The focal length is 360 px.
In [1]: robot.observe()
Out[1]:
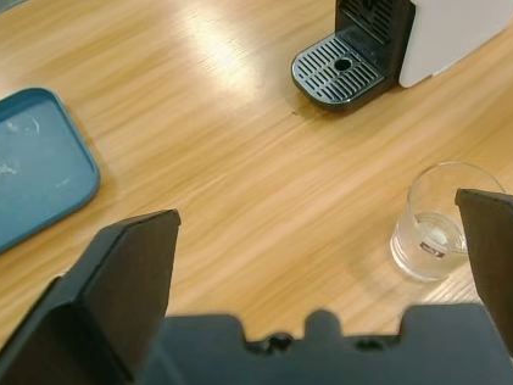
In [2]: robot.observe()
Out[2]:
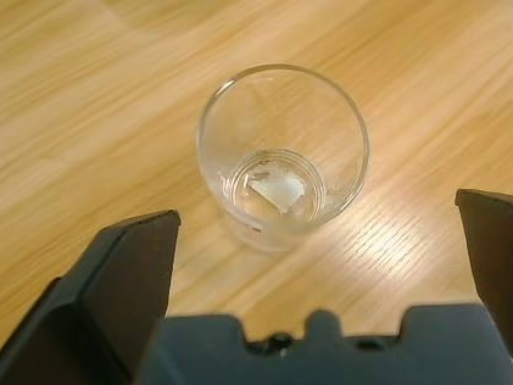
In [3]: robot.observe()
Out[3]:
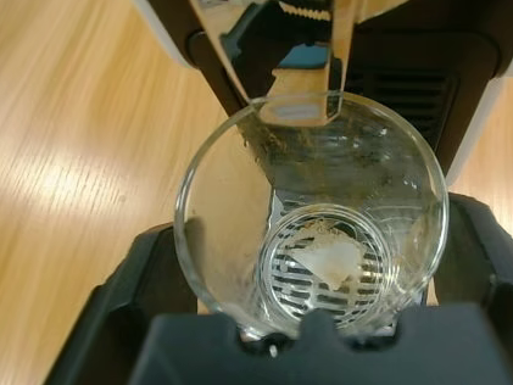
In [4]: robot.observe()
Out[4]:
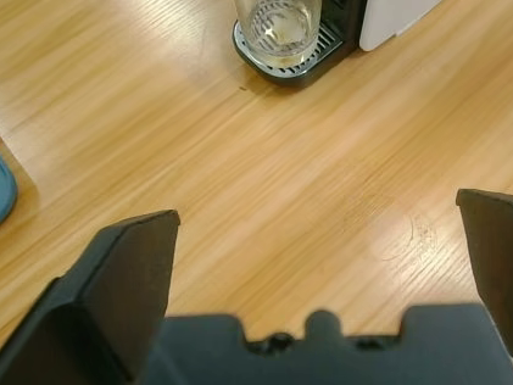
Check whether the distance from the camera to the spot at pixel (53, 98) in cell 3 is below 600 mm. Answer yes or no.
Yes.
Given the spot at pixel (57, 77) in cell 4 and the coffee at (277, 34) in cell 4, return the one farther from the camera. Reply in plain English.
Out of the spot at pixel (57, 77) in cell 4 and the coffee at (277, 34) in cell 4, the one further from the camera is the spot at pixel (57, 77) in cell 4.
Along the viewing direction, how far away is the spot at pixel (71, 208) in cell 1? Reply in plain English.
The scene depth at the spot at pixel (71, 208) in cell 1 is 368 mm.
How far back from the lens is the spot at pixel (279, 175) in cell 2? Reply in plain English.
The depth of the spot at pixel (279, 175) in cell 2 is 236 mm.
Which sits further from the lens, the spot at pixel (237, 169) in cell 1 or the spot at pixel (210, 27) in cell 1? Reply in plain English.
Comparing the spot at pixel (210, 27) in cell 1 with the spot at pixel (237, 169) in cell 1, the object at greater depth is the spot at pixel (210, 27) in cell 1.
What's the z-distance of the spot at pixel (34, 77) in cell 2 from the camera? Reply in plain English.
From where the picture was taken, the spot at pixel (34, 77) in cell 2 is about 250 mm away.
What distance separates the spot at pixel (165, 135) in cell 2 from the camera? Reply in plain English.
The spot at pixel (165, 135) in cell 2 is at a depth of 241 mm.
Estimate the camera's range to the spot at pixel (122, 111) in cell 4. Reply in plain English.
Seen from the camera, the spot at pixel (122, 111) in cell 4 lies at a depth of 357 mm.
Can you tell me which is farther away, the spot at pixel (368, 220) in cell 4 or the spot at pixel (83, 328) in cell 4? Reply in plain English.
Of the spot at pixel (368, 220) in cell 4 and the spot at pixel (83, 328) in cell 4, the more remote from the camera is the spot at pixel (368, 220) in cell 4.
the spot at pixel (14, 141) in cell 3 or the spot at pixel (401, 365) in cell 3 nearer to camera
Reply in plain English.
Of the spot at pixel (14, 141) in cell 3 and the spot at pixel (401, 365) in cell 3, the shallower in depth is the spot at pixel (401, 365) in cell 3.
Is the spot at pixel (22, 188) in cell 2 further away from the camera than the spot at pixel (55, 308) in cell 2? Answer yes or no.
Yes.
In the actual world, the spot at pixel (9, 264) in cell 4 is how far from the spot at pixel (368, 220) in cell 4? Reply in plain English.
The vector from the spot at pixel (9, 264) in cell 4 to the spot at pixel (368, 220) in cell 4 has a length of 290 mm.
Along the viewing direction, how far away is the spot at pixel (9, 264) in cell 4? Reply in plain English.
The spot at pixel (9, 264) in cell 4 is at a depth of 312 mm.
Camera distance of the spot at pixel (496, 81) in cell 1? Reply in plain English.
The spot at pixel (496, 81) in cell 1 sits 387 mm from the camera.
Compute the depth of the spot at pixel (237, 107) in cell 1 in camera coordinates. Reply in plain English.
The camera sees the spot at pixel (237, 107) in cell 1 at a depth of 416 mm.
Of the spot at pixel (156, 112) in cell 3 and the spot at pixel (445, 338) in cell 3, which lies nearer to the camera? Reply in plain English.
In the comparison between the spot at pixel (156, 112) in cell 3 and the spot at pixel (445, 338) in cell 3, the closer to the camera is the spot at pixel (445, 338) in cell 3.
